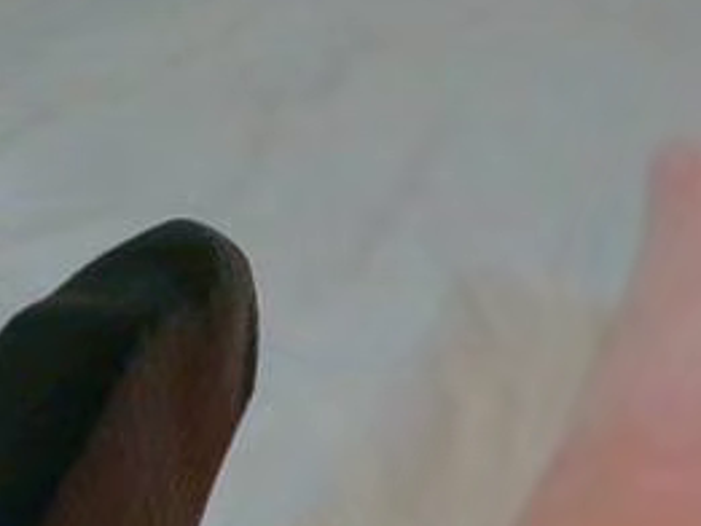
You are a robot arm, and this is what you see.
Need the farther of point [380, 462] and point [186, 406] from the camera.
Point [380, 462].
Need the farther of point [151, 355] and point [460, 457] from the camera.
Point [460, 457].
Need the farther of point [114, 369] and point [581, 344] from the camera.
Point [581, 344].
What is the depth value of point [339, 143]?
Approximately 60.2 centimeters.
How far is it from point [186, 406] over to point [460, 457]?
Approximately 30.3 centimeters.
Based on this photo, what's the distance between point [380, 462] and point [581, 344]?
Approximately 10.8 centimeters.
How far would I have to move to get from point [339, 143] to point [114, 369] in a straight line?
Approximately 53.0 centimeters.
